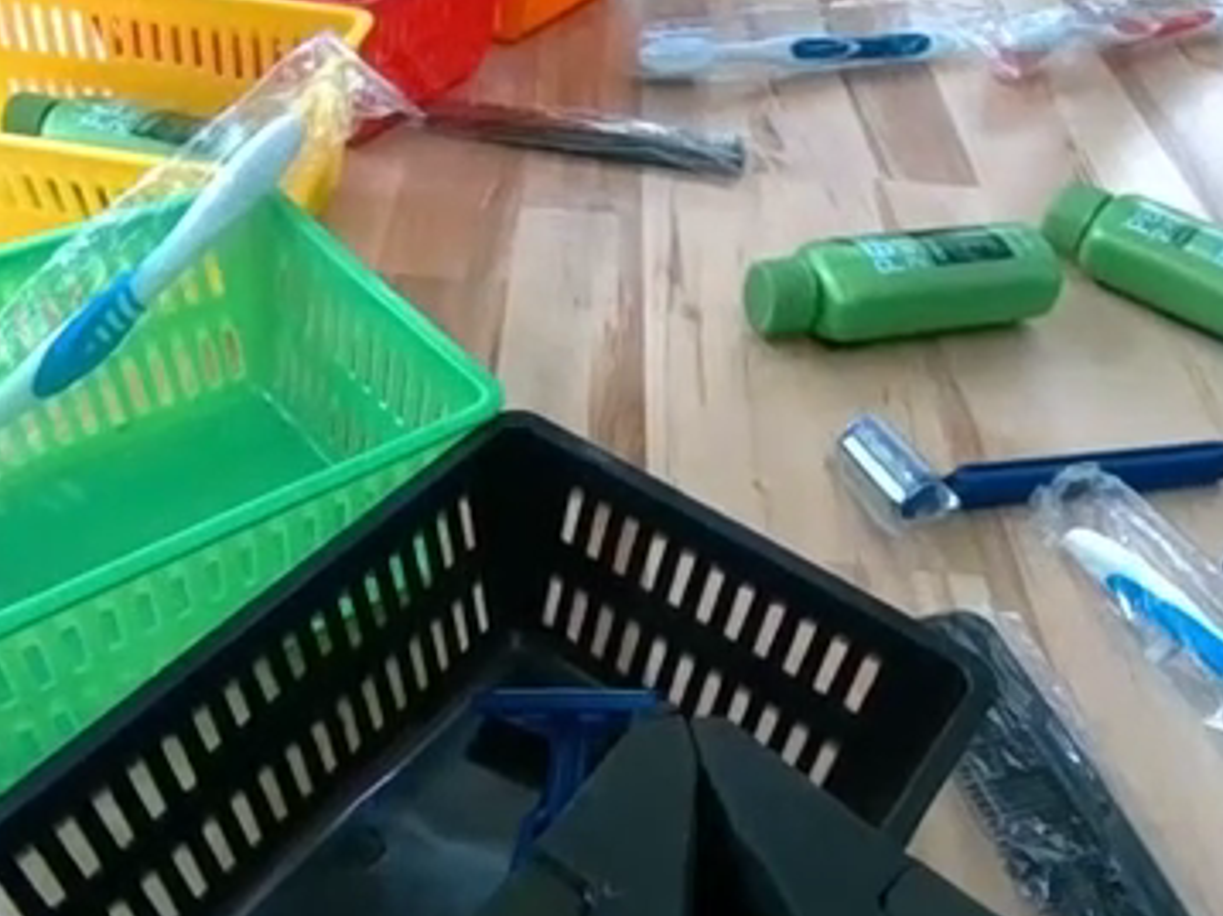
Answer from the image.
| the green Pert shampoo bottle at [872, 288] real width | 3 cm |
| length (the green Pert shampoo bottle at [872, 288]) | 10 cm |
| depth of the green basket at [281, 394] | 31 cm |
